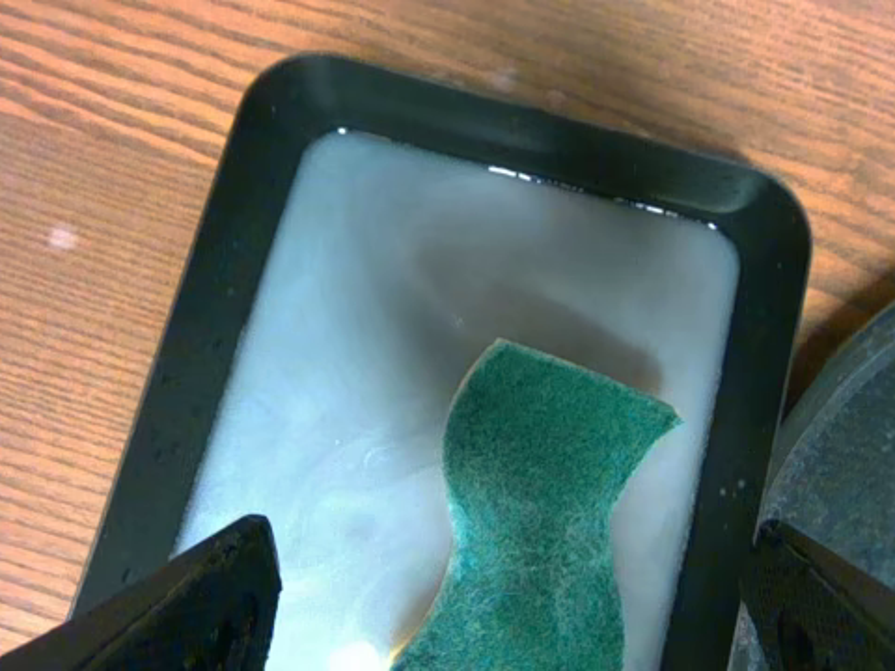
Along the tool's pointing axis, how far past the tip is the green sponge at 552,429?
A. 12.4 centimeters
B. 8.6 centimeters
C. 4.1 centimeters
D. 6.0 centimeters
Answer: B.
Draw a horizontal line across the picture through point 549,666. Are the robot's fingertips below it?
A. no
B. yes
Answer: A.
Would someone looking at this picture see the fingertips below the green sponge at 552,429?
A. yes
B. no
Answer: A.
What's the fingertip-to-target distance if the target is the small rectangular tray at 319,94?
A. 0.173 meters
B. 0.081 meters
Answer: A.
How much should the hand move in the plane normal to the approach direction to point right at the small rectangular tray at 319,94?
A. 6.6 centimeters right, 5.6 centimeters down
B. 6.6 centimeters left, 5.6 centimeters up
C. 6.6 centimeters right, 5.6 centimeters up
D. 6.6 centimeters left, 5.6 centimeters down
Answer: B.
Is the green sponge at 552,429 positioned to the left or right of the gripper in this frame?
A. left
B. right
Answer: B.
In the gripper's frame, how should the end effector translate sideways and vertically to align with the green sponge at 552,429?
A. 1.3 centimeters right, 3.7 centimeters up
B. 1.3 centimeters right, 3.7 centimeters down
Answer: B.
